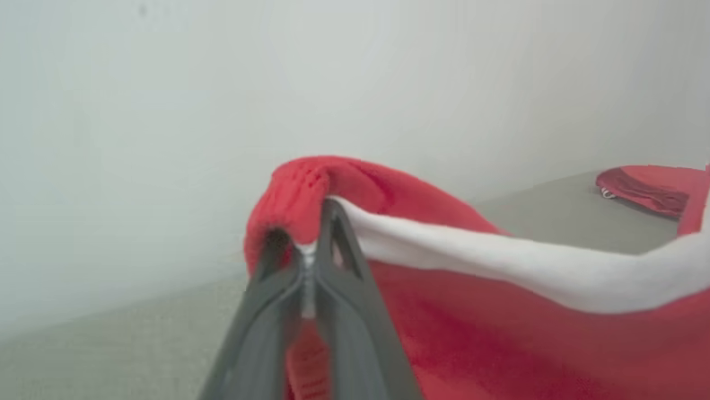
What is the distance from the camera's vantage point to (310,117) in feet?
1.925

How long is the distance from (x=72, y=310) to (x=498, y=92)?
2.260ft

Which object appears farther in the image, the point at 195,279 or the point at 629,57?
the point at 629,57

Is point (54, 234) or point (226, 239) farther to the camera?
point (226, 239)

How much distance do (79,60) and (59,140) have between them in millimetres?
91

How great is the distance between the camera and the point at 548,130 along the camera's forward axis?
32.23 inches

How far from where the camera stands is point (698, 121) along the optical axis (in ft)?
3.432

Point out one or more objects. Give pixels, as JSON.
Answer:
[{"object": "garment", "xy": [537, 363]}]

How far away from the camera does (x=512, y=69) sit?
0.728 metres

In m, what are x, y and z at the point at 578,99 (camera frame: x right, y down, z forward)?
(0.401, -0.182, 0.828)

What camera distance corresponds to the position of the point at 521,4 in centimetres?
69.1

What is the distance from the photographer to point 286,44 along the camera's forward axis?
1.761 feet

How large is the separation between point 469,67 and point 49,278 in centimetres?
65.2

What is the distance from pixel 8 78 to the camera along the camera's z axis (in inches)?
15.96

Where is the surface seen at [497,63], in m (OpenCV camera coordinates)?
(0.222, -0.214, 0.710)

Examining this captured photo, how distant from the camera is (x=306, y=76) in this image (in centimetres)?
56.4

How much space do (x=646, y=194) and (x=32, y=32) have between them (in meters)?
0.701

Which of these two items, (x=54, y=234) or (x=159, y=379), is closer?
(x=159, y=379)
